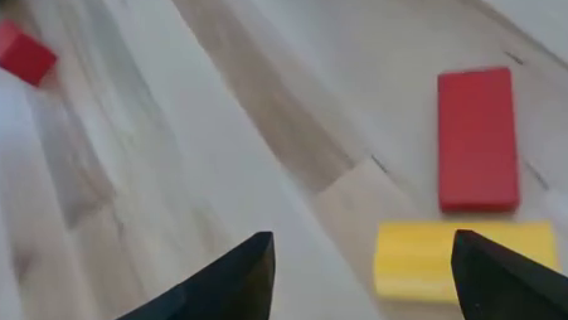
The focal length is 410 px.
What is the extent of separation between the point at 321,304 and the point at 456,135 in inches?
3.64

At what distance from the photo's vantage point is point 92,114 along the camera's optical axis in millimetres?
289

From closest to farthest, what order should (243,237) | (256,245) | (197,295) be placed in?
(197,295)
(256,245)
(243,237)

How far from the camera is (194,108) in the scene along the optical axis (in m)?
0.251

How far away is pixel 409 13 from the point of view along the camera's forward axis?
21.3 centimetres

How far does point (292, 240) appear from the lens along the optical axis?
0.628 feet

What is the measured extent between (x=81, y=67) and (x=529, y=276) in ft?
1.061

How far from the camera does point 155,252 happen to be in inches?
8.75

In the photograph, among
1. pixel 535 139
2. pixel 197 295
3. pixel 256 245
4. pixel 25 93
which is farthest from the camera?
pixel 25 93

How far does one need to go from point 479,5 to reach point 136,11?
23.6 cm

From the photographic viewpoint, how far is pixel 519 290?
0.069 m

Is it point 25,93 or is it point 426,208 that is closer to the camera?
point 426,208

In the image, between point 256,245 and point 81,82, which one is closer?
point 256,245

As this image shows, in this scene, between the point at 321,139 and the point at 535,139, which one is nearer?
the point at 535,139

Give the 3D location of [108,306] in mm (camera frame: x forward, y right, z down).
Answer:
(222, -93, 78)

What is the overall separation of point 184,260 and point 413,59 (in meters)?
0.155

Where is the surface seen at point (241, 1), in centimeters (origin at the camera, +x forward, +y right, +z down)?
(27.1, -2.7, -10.2)

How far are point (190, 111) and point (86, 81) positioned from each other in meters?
0.104

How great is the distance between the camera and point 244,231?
0.670 ft

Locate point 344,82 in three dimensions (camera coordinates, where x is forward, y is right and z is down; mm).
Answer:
(213, 32, -41)

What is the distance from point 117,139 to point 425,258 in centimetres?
20.8

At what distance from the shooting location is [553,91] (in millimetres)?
166

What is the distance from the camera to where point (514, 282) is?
71 mm
